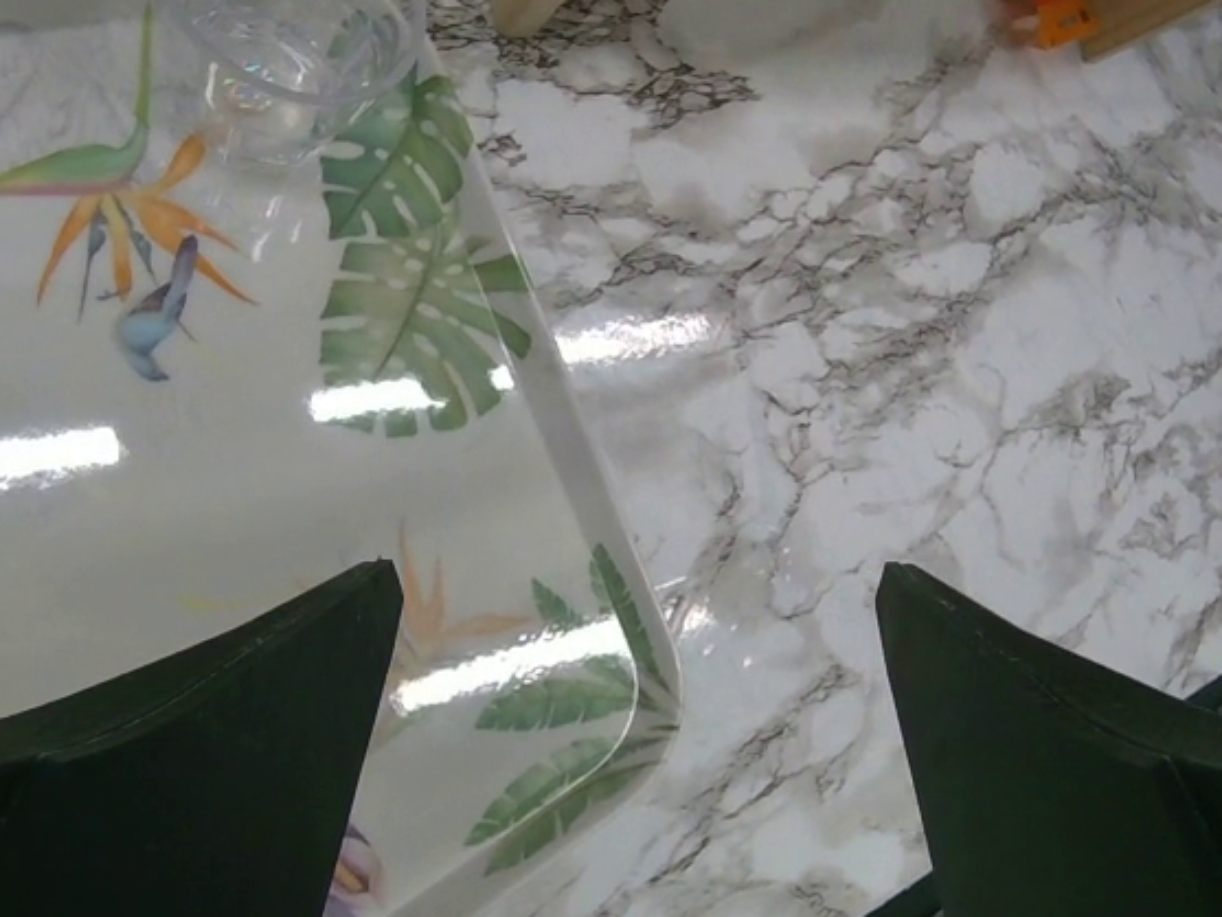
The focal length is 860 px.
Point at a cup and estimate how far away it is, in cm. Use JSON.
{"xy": [288, 34], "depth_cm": 27.1}
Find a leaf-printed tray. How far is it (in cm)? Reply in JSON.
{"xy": [251, 385], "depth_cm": 26.2}
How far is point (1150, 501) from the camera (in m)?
0.54
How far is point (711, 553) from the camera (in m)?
0.36
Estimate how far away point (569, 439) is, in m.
0.31
